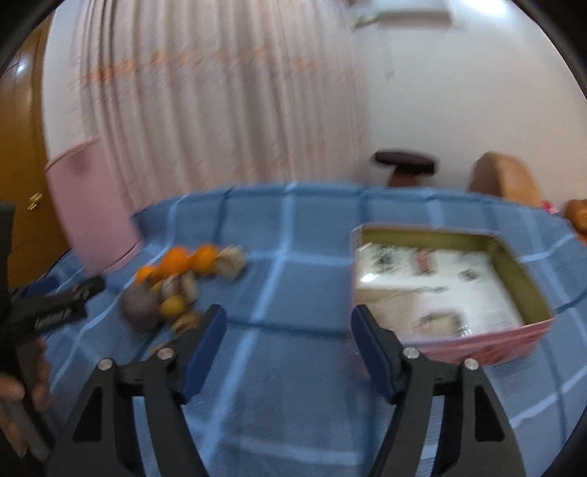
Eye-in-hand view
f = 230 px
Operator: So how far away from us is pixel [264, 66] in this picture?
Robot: Roughly 0.956 metres.
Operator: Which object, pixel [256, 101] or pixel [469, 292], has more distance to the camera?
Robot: Pixel [256, 101] is further away.
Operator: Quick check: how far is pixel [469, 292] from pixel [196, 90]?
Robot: 1.267 metres
